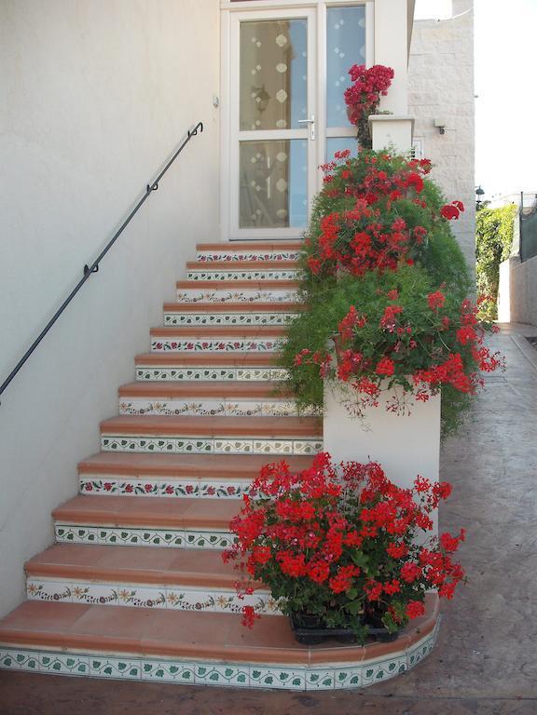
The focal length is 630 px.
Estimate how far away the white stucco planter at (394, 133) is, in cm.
447.3
